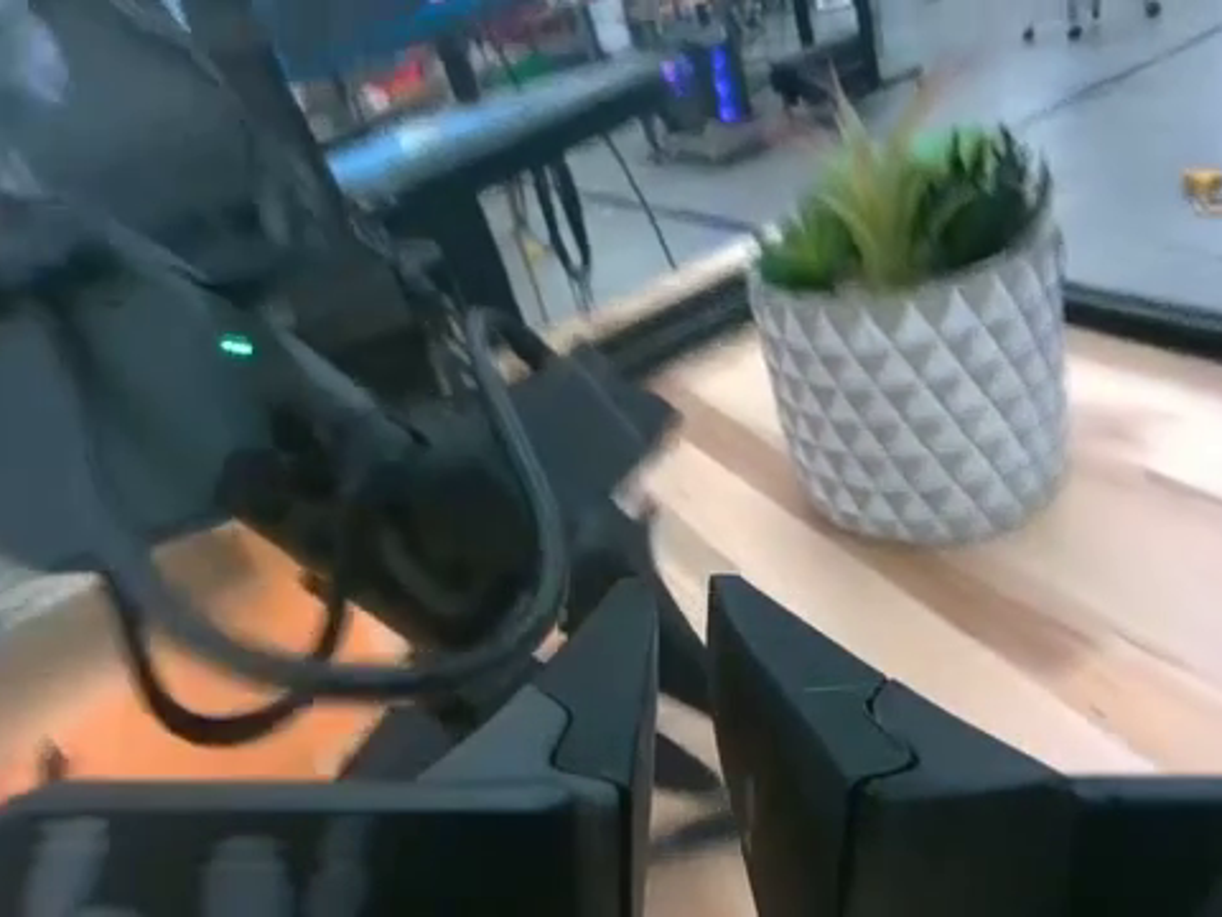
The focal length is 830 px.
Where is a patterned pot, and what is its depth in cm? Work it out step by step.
Position in the image: (917, 370)
Endpoints: (783, 422), (1063, 369)
Span in pixels = sqrt((1063 - 783)^2 + (422 - 369)^2) = 285 px
Actual span: about 12.2 cm
Depth = focal length * actual span / span in pixels = 830 * 12.2 / 285 = 35.5 cm
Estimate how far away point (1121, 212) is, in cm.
262.3
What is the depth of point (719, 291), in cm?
68.9
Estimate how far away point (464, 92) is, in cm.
145.1
